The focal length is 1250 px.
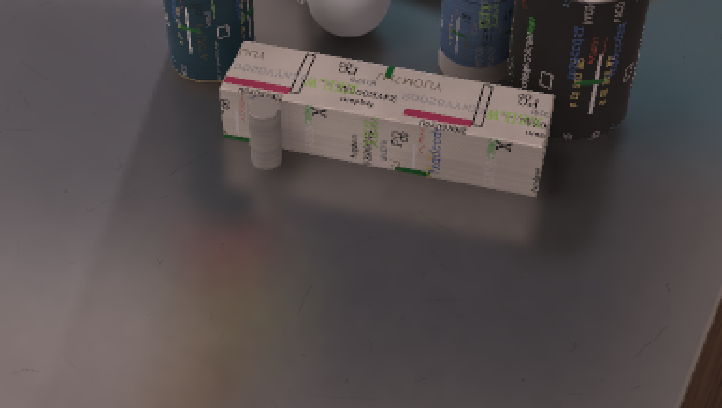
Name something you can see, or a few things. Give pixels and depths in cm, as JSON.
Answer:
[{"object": "box", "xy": [393, 116], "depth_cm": 68.4}, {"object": "can", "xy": [580, 23], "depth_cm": 66.0}]

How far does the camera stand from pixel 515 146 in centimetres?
67.4

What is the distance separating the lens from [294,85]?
0.702m

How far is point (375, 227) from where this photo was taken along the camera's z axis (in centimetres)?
68.3

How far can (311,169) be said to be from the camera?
2.337 feet

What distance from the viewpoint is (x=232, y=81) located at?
27.69 inches

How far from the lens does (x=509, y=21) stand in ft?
2.406
